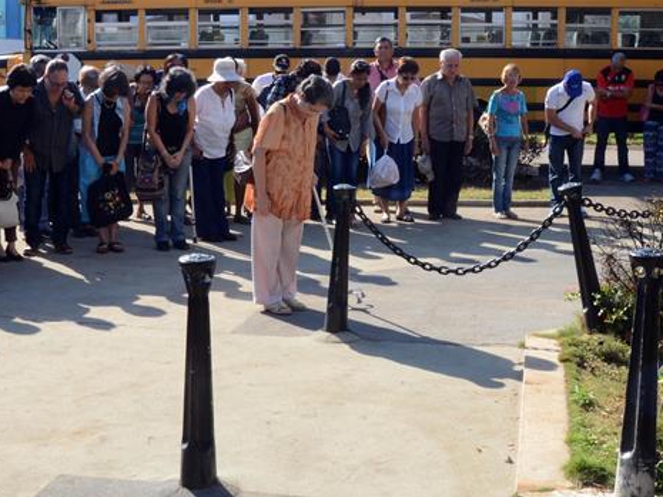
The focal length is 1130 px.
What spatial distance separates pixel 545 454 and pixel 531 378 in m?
1.25

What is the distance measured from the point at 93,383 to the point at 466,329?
2.65 metres

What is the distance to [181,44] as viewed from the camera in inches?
724

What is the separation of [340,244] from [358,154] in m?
4.85

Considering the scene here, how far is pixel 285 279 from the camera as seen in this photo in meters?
8.18

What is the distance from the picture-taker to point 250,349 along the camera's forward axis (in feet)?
23.5

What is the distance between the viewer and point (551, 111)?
12.6 meters

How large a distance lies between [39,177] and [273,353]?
415 centimetres

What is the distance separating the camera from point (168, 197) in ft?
34.4

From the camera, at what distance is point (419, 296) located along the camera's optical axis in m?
8.78

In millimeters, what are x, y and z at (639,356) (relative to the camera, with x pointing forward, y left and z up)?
(4707, -1269, -446)

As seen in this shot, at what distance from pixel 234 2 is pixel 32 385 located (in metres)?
12.6

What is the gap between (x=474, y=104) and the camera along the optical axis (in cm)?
1227

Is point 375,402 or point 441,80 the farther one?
point 441,80

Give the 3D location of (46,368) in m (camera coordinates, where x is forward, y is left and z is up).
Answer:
(6.80, 1.71, -0.72)

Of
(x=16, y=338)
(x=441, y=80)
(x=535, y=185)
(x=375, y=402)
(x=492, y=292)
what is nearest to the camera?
(x=375, y=402)

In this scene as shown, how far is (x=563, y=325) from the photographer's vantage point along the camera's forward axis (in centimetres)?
787

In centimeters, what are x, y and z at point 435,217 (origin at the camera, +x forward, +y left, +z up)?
(1255, -115, 35)

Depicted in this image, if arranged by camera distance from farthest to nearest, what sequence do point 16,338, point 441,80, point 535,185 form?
1. point 535,185
2. point 441,80
3. point 16,338

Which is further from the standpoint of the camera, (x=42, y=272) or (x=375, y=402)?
(x=42, y=272)

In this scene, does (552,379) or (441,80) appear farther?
(441,80)

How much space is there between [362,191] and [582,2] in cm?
544

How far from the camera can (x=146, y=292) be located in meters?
8.88
